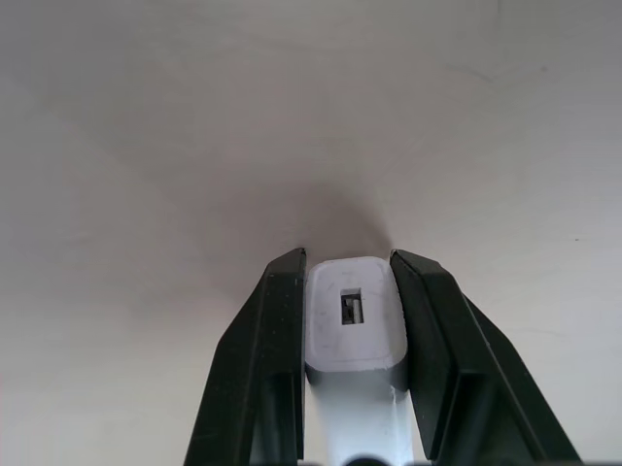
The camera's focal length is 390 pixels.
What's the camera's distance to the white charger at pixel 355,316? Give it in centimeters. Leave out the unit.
8.3
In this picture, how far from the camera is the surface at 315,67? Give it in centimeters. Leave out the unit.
8.4
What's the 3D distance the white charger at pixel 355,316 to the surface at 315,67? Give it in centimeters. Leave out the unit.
5.5
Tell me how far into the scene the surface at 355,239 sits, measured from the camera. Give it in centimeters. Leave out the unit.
10.7
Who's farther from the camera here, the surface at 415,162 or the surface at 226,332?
surface at 415,162
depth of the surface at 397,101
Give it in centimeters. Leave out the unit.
8.9
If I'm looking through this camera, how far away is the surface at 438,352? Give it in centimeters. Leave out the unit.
6.6
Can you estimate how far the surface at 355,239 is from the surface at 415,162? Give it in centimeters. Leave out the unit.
2.6
